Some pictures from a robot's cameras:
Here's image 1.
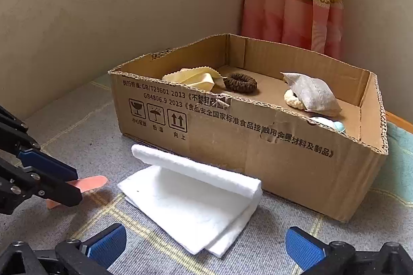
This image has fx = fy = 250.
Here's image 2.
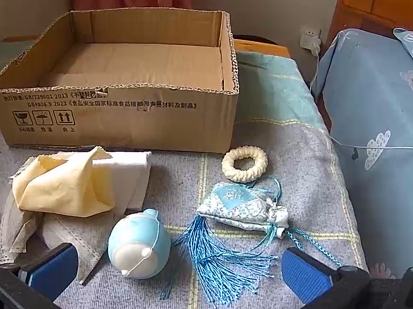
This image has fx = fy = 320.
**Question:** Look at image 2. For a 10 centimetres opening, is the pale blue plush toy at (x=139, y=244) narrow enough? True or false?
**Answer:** true

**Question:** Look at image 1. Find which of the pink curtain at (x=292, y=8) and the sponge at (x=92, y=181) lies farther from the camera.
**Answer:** The pink curtain is further away.

